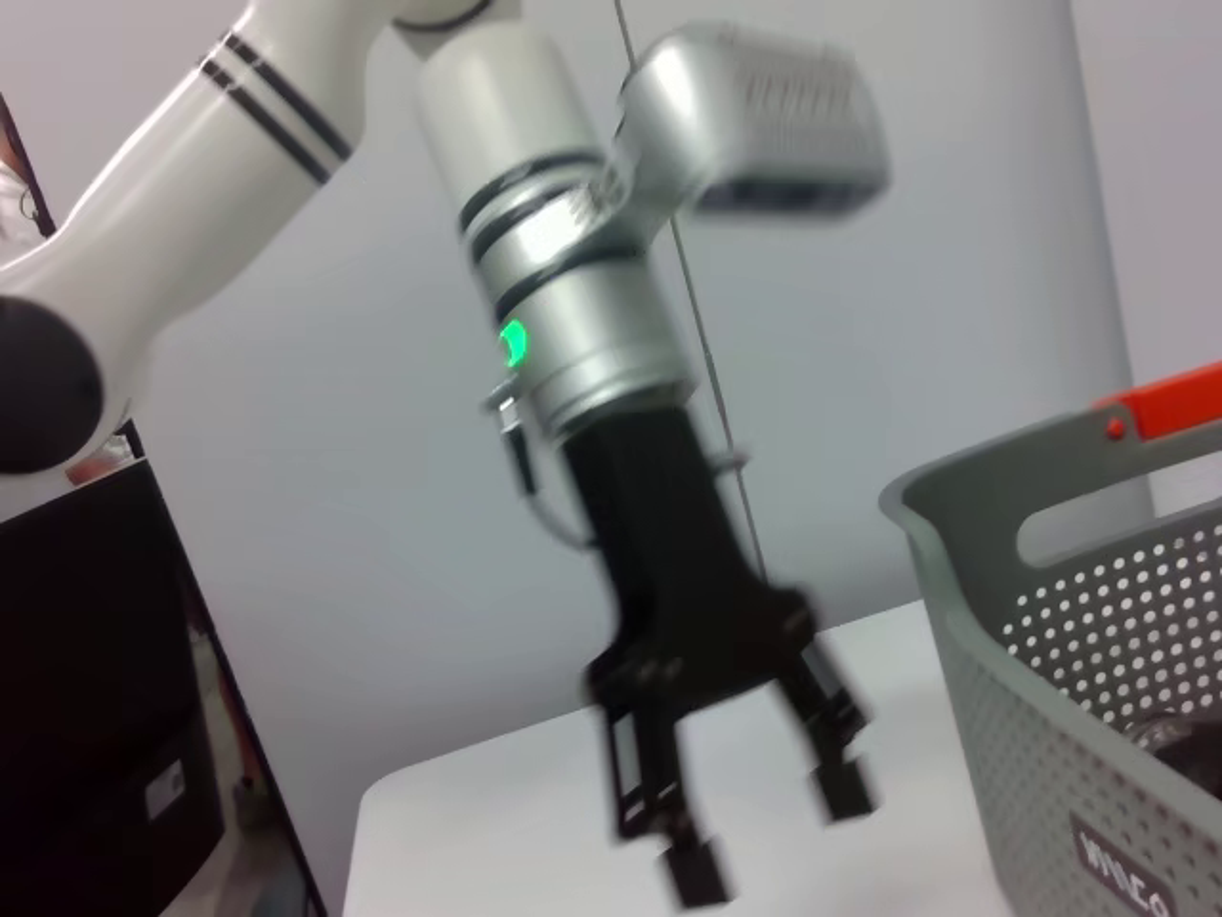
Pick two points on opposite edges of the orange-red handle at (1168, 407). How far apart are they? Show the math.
Actual size ≈ 2.4 cm
Endpoints: (1159, 380), (1176, 431)
Size in pixels = √((1176 - 1159)² + (431 - 380)²) = 54 px
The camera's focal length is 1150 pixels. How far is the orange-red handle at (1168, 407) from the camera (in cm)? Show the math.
Depth = focal length · actual size / size in pixels = 1150 · 2.4 / 54 = 51.1 cm
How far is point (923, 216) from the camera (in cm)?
79.1
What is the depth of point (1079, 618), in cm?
53.3
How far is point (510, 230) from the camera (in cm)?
42.4
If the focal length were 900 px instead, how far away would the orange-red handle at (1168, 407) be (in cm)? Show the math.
Depth = focal length · actual size / size in pixels = 900 · 2.4 / 54 = 40.0 cm
